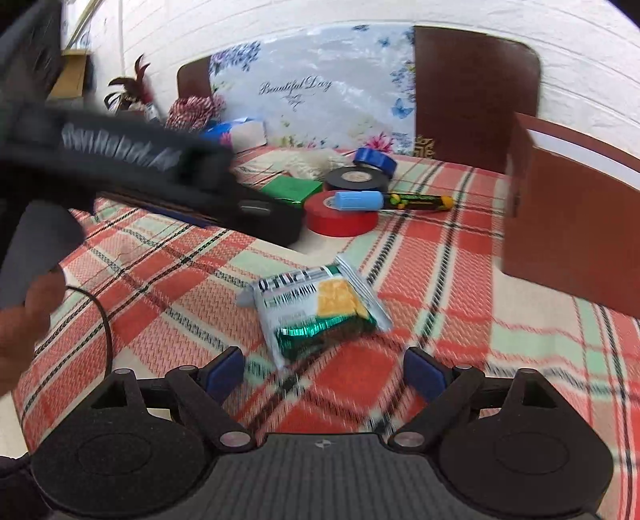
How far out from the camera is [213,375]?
0.299 ft

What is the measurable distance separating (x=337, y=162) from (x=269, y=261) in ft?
0.640

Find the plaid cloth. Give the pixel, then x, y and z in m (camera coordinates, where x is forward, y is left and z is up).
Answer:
(440, 260), at (0.217, -0.088, 0.013)

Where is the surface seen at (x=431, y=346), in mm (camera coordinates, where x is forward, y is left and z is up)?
(157, -59, -38)

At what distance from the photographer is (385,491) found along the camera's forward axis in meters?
0.042

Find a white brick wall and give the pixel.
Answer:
(400, 15)

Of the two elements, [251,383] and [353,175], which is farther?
[353,175]

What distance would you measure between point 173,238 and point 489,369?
0.292 meters

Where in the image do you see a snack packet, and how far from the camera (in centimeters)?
(315,308), 14.6 centimeters

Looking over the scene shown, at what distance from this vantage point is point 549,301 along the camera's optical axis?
17.1 cm

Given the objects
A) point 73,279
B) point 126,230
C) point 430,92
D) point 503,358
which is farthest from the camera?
point 430,92

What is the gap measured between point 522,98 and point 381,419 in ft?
1.502

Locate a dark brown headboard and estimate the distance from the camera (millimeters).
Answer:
(475,92), 338 millimeters

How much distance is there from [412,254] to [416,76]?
33.6 centimetres

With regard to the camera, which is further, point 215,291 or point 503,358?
point 215,291

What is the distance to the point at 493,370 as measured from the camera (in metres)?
0.139

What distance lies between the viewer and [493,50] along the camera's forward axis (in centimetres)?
28.5

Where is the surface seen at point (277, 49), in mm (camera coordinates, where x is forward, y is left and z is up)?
(439, 93, 437)

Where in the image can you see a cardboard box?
[72,76]

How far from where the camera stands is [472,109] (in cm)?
35.7

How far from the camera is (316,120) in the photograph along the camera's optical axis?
49.2cm

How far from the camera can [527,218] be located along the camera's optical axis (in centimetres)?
16.3
